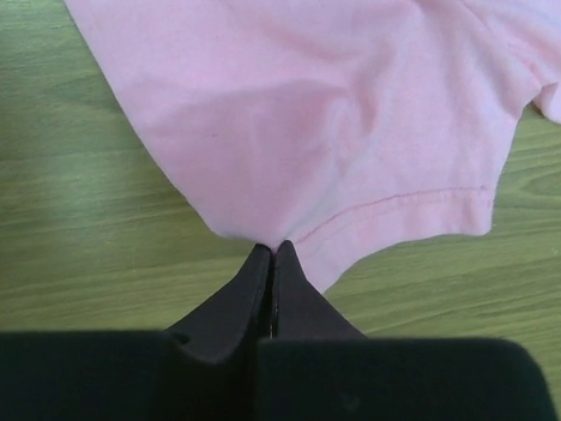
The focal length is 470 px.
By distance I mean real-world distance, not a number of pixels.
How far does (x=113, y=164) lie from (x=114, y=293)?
0.196 ft

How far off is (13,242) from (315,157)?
0.426ft

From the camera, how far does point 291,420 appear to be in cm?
3.0

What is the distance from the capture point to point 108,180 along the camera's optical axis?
194mm

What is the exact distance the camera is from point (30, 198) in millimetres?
191

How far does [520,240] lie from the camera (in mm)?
244

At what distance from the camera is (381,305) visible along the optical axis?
24.3 cm

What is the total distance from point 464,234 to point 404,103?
0.251 ft

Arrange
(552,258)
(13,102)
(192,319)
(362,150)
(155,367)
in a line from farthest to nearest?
(552,258) > (362,150) > (13,102) > (192,319) > (155,367)

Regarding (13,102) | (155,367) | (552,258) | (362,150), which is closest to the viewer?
(155,367)

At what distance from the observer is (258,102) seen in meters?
0.187

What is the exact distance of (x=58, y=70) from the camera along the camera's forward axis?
17.5cm

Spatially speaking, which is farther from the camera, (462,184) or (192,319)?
(462,184)

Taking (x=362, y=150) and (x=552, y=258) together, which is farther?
(x=552, y=258)

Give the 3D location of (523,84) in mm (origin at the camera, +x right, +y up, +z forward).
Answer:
(109, 57, 205)

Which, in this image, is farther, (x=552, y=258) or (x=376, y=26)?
(x=552, y=258)

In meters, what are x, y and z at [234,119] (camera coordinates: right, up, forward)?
(-0.018, 0.037, 0.188)

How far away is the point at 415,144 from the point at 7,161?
169 mm

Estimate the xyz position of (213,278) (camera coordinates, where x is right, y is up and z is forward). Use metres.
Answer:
(-0.031, -0.031, 0.219)

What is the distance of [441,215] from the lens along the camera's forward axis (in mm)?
225

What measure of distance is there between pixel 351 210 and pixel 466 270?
7.7cm

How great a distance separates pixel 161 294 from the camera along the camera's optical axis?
21.7 cm

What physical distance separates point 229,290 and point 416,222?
14.5cm
